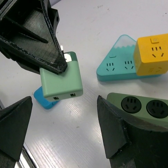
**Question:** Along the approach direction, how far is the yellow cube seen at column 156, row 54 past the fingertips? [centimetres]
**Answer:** 12.2 cm

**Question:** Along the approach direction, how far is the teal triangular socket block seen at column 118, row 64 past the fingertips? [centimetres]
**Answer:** 16.4 cm

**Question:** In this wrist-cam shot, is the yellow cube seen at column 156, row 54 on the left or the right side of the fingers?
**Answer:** right

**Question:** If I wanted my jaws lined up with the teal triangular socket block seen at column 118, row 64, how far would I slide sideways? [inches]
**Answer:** right by 4.8 in

